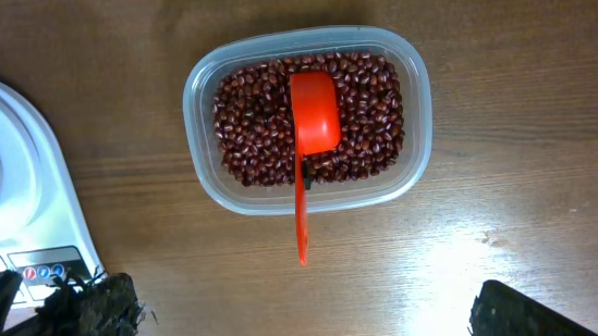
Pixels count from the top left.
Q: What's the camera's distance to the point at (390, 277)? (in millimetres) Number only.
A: 338
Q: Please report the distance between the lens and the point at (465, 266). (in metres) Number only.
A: 0.330
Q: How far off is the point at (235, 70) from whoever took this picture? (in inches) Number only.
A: 9.6
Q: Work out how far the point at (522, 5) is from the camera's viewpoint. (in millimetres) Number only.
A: 271
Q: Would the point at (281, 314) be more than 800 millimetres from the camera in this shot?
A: no
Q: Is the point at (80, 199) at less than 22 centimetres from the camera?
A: no
